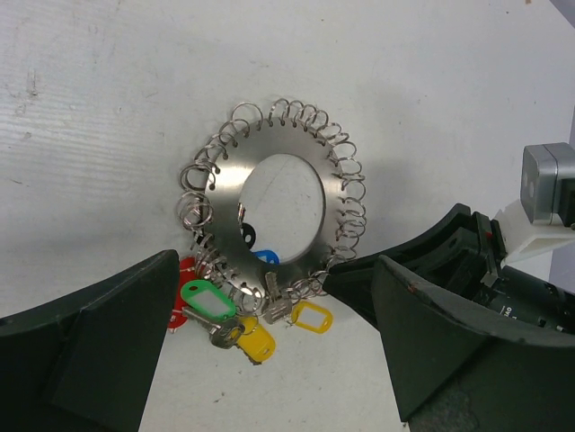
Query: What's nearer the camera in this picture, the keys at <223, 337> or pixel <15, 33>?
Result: Pixel <15, 33>.
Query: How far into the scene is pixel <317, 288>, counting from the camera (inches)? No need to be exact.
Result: 12 inches.
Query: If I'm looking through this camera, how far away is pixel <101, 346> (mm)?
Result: 90 millimetres.
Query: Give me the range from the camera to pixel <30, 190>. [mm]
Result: 183 millimetres.
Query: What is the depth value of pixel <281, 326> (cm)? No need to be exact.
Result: 29 centimetres.
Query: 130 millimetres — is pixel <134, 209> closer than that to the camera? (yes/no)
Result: No.
